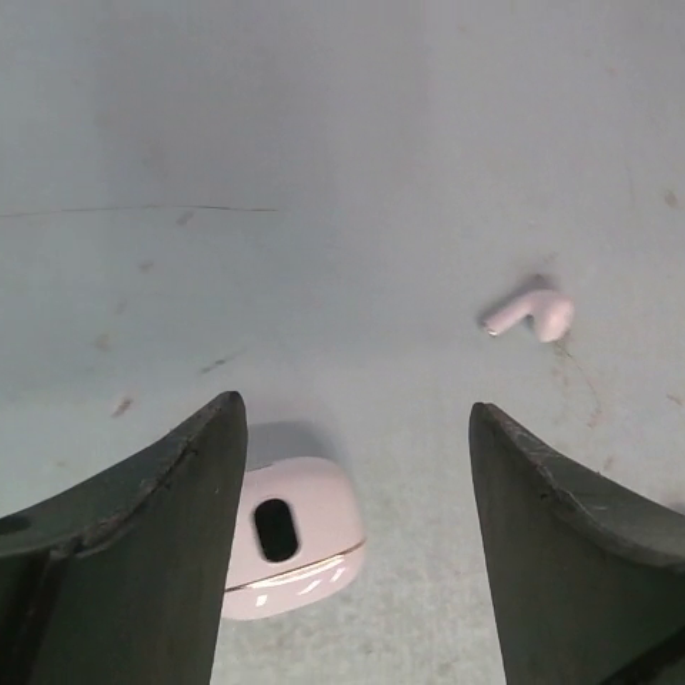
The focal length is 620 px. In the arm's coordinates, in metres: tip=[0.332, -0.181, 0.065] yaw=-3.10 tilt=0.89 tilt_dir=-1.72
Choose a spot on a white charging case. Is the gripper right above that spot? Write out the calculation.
White charging case: at (301, 538)
Where the gripper would land: (316, 394)
Error right in the picture ≈ -0.007 m
Error up in the picture ≈ -0.044 m
Picture right, in the arm's axes = (cos(yaw), sin(yaw)) = (cos(-3.10), sin(-3.10)) = (-0.999, -0.042)
Picture up, in the arm's axes = (-sin(yaw), cos(yaw)) = (0.042, -0.999)
Move = error right × picture right + error up × picture up = -0.007 × (-0.999, -0.042) + (-0.044) × (0.042, -0.999) = (0.005, 0.044) m
New position = tip + move = (0.332, -0.181) + (0.005, 0.044) = (0.337, -0.137) m
Distance to move = √(0.005² + 0.044²) = 0.044 m
Lined up (within 0.02 m)? 0.044 ≥ 0.02, so no
